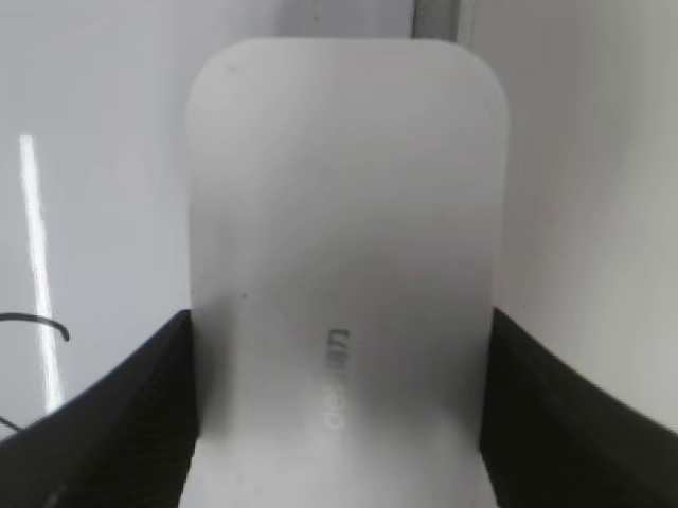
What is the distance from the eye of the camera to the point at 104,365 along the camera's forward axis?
7.73 inches

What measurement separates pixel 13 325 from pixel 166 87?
0.11 meters

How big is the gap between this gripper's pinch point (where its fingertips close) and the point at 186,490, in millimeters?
125

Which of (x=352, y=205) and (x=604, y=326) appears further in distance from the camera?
(x=604, y=326)

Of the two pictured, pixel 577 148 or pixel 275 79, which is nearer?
pixel 275 79

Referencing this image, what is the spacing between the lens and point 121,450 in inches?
2.80

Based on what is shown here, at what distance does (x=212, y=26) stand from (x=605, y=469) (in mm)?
157

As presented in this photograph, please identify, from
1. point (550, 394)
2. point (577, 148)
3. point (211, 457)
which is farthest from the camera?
point (577, 148)

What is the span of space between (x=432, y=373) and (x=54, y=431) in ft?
0.22

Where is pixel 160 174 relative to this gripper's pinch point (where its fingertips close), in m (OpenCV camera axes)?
(-0.061, -0.046, 0.057)

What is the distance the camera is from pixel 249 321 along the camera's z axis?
10.3cm

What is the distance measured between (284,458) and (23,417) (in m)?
0.15

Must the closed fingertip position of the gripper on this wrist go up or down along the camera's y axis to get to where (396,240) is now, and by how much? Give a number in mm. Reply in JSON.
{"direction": "up", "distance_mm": 24}

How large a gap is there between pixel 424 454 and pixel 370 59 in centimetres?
7.9

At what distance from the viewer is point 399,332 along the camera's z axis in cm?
10.3

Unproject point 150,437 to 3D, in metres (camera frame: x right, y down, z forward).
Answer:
(-0.030, 0.032, 0.083)

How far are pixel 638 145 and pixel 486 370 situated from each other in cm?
11.1

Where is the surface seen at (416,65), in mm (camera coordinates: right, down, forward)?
(14, -31, 94)

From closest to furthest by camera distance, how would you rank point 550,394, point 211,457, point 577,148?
point 550,394 → point 211,457 → point 577,148

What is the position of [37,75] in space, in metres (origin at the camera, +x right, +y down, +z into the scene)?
(-0.100, -0.053, 0.173)

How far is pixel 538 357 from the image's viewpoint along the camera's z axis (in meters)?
0.10

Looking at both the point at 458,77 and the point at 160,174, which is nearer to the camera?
the point at 458,77

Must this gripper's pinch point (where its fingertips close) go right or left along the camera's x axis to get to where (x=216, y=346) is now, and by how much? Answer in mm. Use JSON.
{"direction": "left", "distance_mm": 24}

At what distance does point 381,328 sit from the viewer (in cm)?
10.2

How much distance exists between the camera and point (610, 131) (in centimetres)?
17.3

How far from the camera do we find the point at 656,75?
6.60 inches

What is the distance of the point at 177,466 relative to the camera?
97mm
